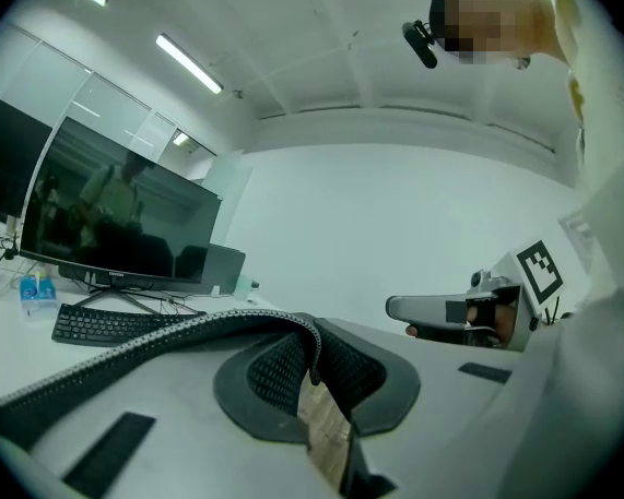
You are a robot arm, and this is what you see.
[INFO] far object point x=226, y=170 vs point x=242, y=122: point x=242, y=122
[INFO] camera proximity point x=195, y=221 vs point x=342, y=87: point x=195, y=221
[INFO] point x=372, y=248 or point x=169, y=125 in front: point x=372, y=248
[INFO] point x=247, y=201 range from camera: 2.19m
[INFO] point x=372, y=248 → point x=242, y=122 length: 3.43m
